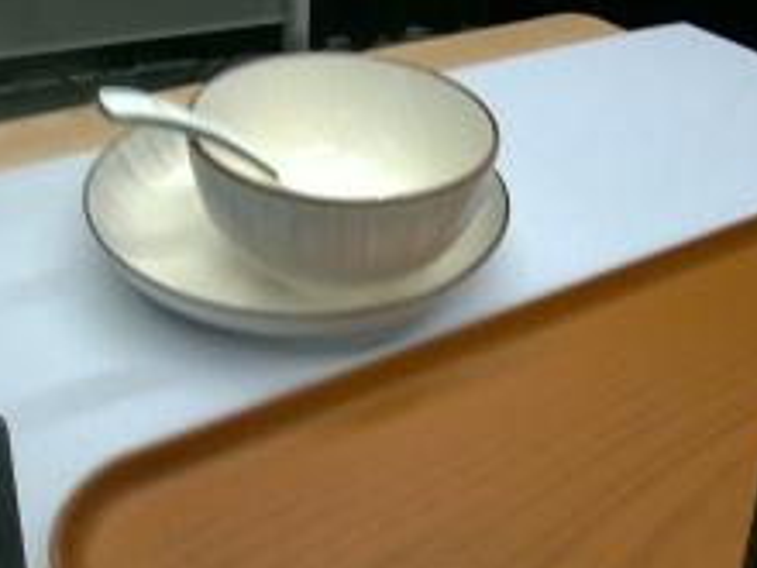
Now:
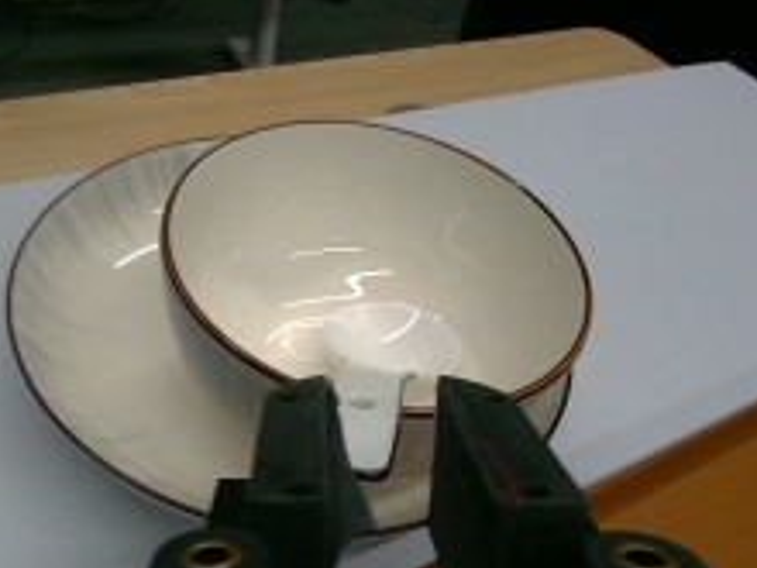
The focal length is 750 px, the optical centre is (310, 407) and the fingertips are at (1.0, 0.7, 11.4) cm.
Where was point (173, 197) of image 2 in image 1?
[195, 102]
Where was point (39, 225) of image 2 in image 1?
[104, 159]
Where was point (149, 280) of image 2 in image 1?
[188, 195]
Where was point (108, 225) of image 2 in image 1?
[155, 165]
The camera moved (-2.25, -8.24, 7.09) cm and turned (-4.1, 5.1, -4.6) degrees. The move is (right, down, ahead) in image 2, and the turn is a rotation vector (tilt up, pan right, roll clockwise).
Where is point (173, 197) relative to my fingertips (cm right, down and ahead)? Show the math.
In image 1: (195, 102)
Lens distortion: small
Corrected for the turn = (195, 102) rotated by (4.1, -5.1, 4.6) degrees = (149, 20)
Parallax in y = 20 - 197 = -177 px
Pixels from centre = 20 - 407 = -387 px
Depth = (focal length * move down - pixels from centre * move ahead) / parallax = (750 * (-8.24) - (-387) * 7.09) / (-177) = (-6180 - (-2743.83)) / (-177) = -3436.17 / (-177) = 19.4 cm
Right of the camera = (x - centre x) * depth / focal length = (173 - 310) * 19.4 / 750 = -3.5 cm
Down from the camera = (y - centre y) * depth / focal length = (197 - 407) * 19.4 / 750 = -5.4 cm
Offset = (right, down, depth) - fingertips = (-3.5, -5.4, 19.4) - (1.0, 0.7, 11.4) = (-4.5, -6.1, 8.0) cm
Is that point where the fingertips would close? no
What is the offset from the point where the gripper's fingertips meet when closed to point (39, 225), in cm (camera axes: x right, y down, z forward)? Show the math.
In image 1: (104, 159)
Lens distortion: small
Corrected for the turn = (104, 159) rotated by (4.1, -5.1, 4.6) degrees = (48, 70)
Parallax in y = 70 - 225 = -155 px
Pixels from centre = 70 - 407 = -337 px
Depth = (focal length * move down - pixels from centre * move ahead) / parallax = (750 * (-8.24) - (-337) * 7.09) / (-155) = (-6180 - (-2389.33)) / (-155) = -3790.67 / (-155) = 24.5 cm
Right of the camera = (x - centre x) * depth / focal length = (39 - 310) * 24.5 / 750 = -8.9 cm
Down from the camera = (y - centre y) * depth / focal length = (225 - 407) * 24.5 / 750 = -5.9 cm
Offset = (right, down, depth) - fingertips = (-8.9, -5.9, 24.5) - (1.0, 0.7, 11.4) = (-9.9, -6.6, 13.1) cm
Is that point where the fingertips would close? no
